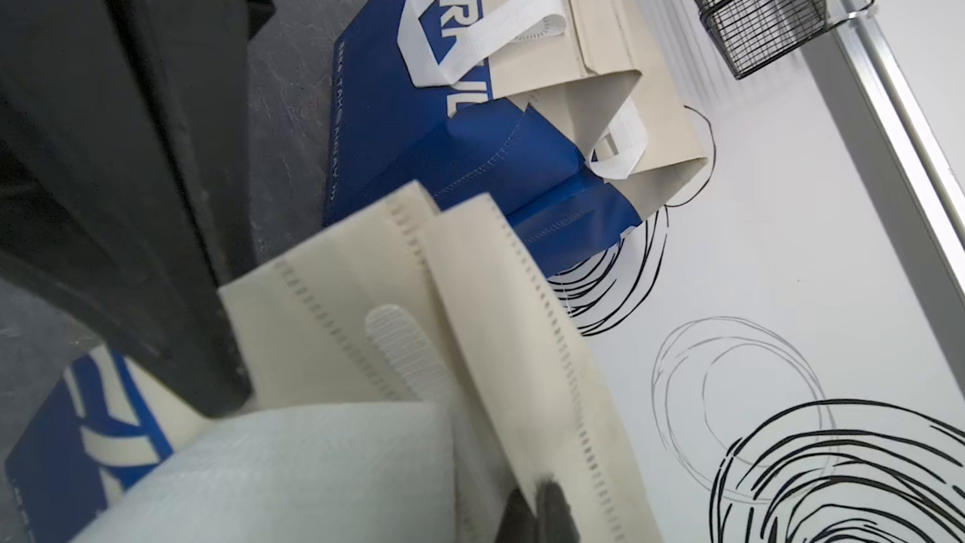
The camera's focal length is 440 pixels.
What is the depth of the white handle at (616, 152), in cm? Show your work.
Real size: about 5.2 cm
Opposite edges: (601, 176), (640, 118)
Size in pixels = sqrt((640 - 601)^2 + (176 - 118)^2) = 70 px
Distance from the camera = focal length * real size / size in pixels = 440 * 5.2 / 70 = 32.7 cm
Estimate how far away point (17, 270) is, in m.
0.083
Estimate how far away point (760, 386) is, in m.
0.501
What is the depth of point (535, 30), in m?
0.268
